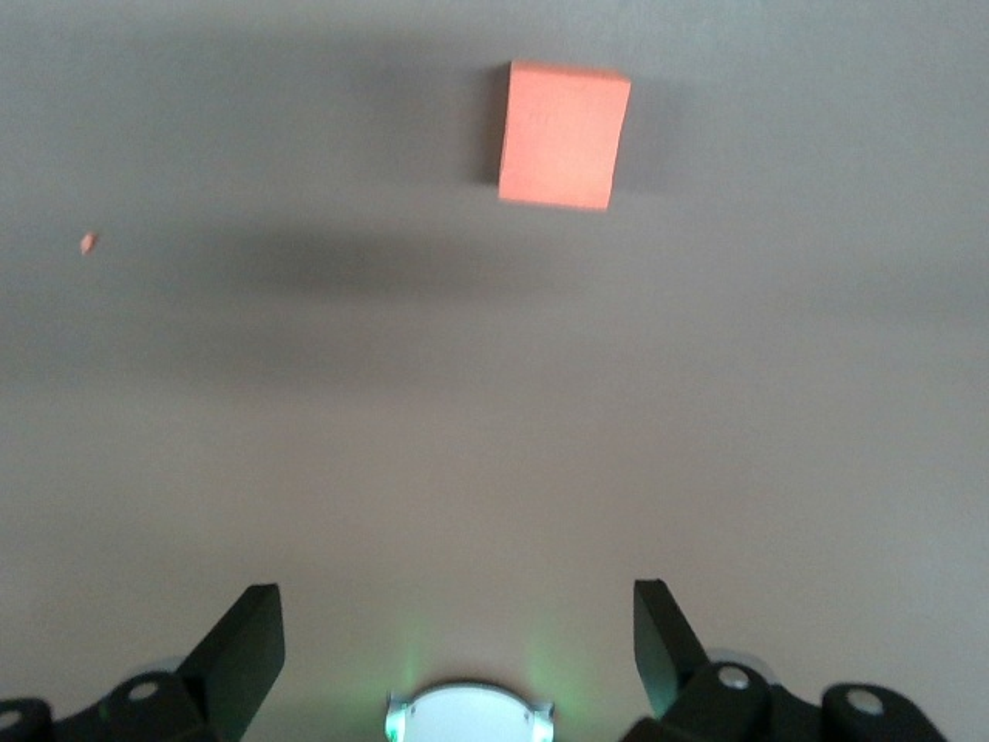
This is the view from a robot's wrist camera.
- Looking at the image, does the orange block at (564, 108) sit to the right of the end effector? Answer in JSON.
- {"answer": true}
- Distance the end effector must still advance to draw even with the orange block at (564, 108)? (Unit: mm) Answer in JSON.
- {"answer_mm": 160}
